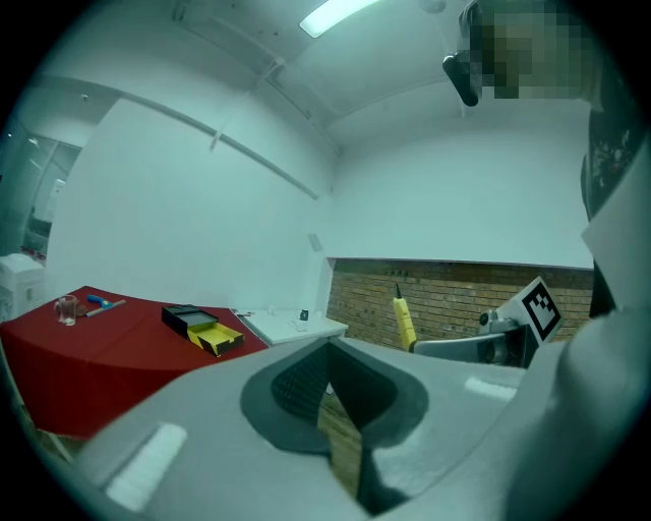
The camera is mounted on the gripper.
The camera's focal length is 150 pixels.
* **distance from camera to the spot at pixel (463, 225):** 0.95 metres
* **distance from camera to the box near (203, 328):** 0.64 metres
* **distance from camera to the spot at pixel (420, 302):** 1.19 metres
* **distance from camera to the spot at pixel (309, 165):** 1.72 metres
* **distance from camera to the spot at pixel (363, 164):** 1.75 metres
